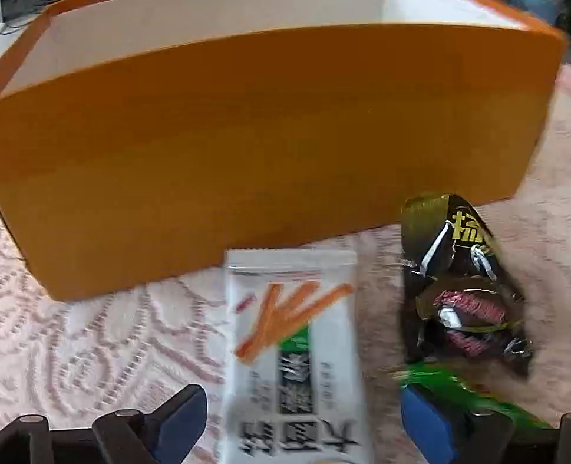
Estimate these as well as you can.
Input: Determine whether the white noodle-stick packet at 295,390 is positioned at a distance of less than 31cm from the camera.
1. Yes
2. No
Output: 1. Yes
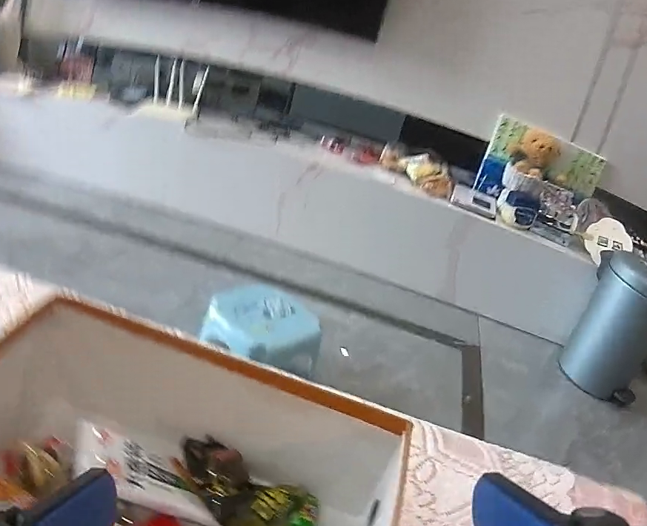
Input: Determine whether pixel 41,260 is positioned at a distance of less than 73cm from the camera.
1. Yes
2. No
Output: 2. No
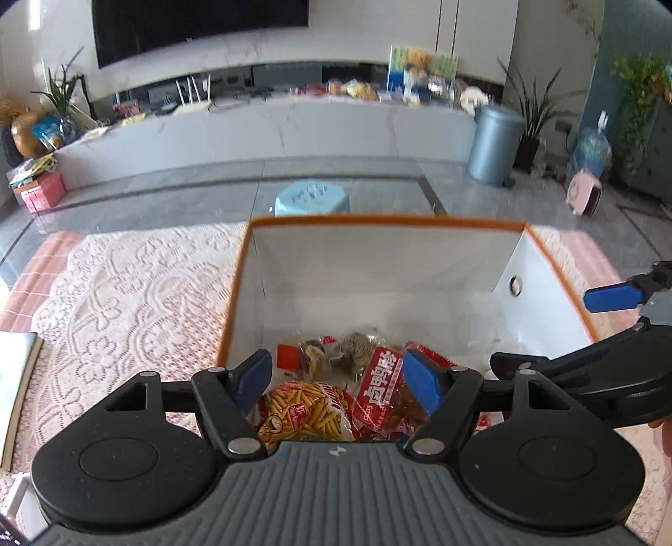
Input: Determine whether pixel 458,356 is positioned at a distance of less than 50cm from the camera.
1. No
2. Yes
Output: 2. Yes
